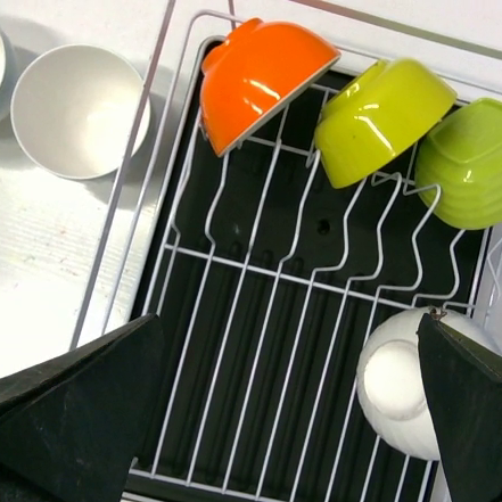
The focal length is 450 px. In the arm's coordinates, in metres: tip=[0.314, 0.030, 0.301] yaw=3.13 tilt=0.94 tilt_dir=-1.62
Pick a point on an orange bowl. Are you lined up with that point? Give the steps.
Orange bowl: at (268, 74)
Spot straight below the gripper: (289, 309)
Error right in the image: about -0.014 m
Error up in the image: about 0.152 m
Image right, in the arm's axes = (cos(yaw), sin(yaw)) = (cos(3.13), sin(3.13)) = (-1.000, 0.012)
Image up, in the arm's axes = (-sin(yaw), cos(yaw)) = (-0.012, -1.000)
Move = error right * image right + error up * image up = -0.014 * (-1.000, 0.012) + 0.152 * (-0.012, -1.000) = (0.012, -0.152) m
Target = tip + move = (0.314, 0.030) + (0.012, -0.152) = (0.326, -0.122) m
Length of the move = sqrt(0.012^2 + (-0.152)^2) = 0.152 m
Lined up (within 0.02 m)? 0.152 >= 0.02, so no
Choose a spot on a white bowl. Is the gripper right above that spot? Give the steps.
White bowl: at (397, 383)
Spot straight below the gripper: (289, 309)
Error right in the image: about 0.075 m
Error up in the image: about -0.049 m
Image right, in the arm's axes = (cos(yaw), sin(yaw)) = (cos(3.13), sin(3.13)) = (-1.000, 0.012)
Image up, in the arm's axes = (-sin(yaw), cos(yaw)) = (-0.012, -1.000)
Move = error right * image right + error up * image up = 0.075 * (-1.000, 0.012) + (-0.049) * (-0.012, -1.000) = (-0.074, 0.050) m
Target = tip + move = (0.314, 0.030) + (-0.074, 0.050) = (0.240, 0.080) m
Length of the move = sqrt((-0.074)^2 + 0.050^2) = 0.089 m
Lined up (within 0.02 m)? 0.089 >= 0.02, so no
